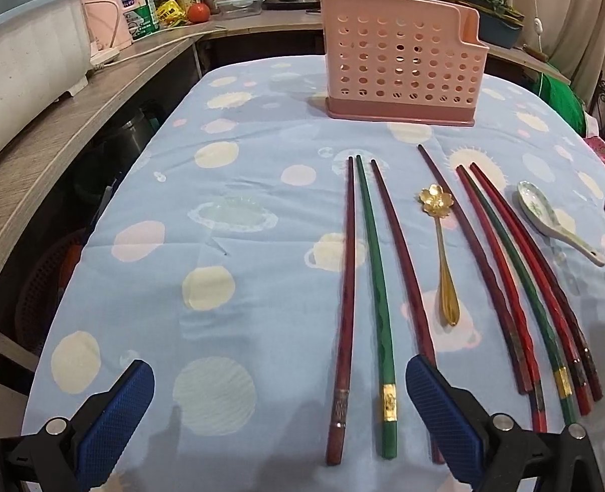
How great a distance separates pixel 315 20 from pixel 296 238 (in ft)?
2.340

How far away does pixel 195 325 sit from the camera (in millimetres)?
173

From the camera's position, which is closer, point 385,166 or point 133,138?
point 385,166

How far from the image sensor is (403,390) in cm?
14.5

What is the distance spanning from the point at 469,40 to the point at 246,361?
408mm

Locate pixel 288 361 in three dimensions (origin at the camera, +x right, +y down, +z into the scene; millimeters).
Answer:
(-7, 62, 159)

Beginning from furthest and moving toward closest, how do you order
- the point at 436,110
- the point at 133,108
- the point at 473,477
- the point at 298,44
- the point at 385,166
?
the point at 298,44
the point at 133,108
the point at 436,110
the point at 385,166
the point at 473,477

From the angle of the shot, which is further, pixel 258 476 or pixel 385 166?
pixel 385 166

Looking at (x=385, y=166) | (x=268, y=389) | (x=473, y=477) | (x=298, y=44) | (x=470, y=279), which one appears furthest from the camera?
(x=298, y=44)

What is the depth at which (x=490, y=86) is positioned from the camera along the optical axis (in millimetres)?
432

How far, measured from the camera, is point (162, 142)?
31.6cm

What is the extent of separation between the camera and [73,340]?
16.4 cm

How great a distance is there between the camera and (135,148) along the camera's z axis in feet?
1.772

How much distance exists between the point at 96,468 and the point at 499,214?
29.8 cm

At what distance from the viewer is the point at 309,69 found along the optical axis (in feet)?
1.465

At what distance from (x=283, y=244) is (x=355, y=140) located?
14.8 cm

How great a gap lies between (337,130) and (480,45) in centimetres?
21.2

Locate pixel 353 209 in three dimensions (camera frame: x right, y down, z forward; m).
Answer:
(0.038, -0.027, 0.228)

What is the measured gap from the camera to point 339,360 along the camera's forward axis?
0.157 meters

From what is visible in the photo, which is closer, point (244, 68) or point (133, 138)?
point (244, 68)

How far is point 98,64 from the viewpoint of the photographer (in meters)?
0.414

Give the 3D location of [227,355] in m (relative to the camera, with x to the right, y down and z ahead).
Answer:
(-0.042, 0.061, 0.161)

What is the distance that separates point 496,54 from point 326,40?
2.273ft
